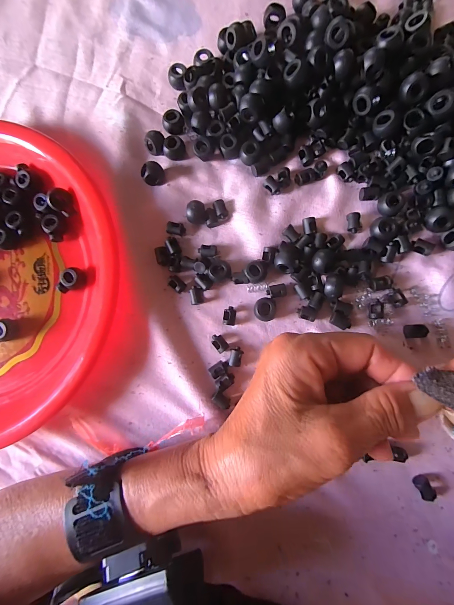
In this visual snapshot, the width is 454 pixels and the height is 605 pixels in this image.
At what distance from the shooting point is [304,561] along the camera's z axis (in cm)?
19.6

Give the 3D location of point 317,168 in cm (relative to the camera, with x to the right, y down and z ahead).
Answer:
(6.9, -10.3, 21.1)

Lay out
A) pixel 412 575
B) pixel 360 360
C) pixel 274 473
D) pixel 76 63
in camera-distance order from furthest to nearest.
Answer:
pixel 76 63 → pixel 412 575 → pixel 360 360 → pixel 274 473

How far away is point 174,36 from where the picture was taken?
0.799 feet

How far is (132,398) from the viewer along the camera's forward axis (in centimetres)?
21.8

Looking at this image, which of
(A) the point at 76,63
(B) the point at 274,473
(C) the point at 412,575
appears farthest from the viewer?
(A) the point at 76,63

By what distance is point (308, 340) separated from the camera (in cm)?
15.0

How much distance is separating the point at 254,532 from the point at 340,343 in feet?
0.52

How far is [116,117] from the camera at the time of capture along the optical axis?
23.5 centimetres

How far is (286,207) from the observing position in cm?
21.9

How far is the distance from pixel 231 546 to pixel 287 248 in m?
0.22

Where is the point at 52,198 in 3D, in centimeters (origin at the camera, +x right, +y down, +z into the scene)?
(-14.0, -8.4, 22.1)

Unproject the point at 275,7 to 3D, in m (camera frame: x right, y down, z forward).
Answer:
(0.039, -0.236, 0.221)

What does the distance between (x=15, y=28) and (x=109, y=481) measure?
1.286 feet

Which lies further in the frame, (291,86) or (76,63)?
(76,63)

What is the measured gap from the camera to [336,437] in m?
0.12

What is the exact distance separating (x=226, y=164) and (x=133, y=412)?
0.22m

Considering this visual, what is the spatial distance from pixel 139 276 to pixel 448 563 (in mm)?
297

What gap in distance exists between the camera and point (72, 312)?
230mm

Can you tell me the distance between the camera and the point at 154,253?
0.22 meters

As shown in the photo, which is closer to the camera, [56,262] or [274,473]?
[274,473]

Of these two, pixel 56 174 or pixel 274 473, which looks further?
pixel 56 174

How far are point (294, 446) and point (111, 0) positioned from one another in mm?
387
